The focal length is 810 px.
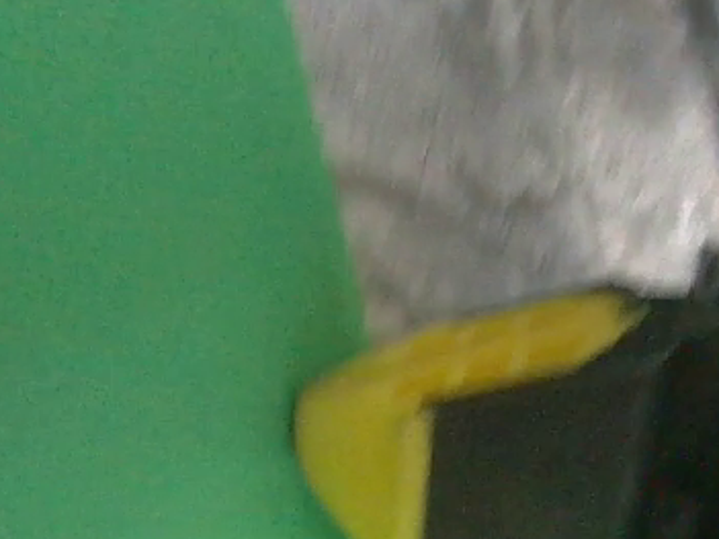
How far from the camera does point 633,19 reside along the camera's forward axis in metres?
0.23

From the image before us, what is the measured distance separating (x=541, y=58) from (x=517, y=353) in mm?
92

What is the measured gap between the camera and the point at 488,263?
19.4cm

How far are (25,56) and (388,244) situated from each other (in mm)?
79

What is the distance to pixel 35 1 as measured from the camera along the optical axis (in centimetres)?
11.7

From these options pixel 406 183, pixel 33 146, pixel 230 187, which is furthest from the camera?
pixel 406 183

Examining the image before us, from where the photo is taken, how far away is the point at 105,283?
12.8 cm

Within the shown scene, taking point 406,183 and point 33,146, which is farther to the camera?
point 406,183

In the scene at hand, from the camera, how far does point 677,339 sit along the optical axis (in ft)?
0.39

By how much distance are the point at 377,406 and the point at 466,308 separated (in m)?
0.06

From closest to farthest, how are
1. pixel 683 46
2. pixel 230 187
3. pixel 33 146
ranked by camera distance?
1. pixel 33 146
2. pixel 230 187
3. pixel 683 46

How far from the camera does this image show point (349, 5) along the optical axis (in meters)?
0.16

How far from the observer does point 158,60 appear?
13.1 cm

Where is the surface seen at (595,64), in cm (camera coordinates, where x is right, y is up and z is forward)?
(6.3, 5.4, 21.6)

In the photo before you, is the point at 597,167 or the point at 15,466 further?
the point at 597,167

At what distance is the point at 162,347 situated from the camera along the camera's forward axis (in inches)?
5.35

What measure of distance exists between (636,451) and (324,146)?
3.14 inches

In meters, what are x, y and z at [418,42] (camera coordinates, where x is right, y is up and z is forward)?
(0.012, 0.046, 0.170)

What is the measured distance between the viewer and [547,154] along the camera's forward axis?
0.675 feet

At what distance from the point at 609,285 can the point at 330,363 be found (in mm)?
58

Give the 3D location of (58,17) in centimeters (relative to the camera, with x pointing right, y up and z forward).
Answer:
(-4.3, 3.6, 12.0)

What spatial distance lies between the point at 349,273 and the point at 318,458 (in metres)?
0.04

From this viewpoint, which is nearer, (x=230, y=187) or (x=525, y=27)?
(x=230, y=187)
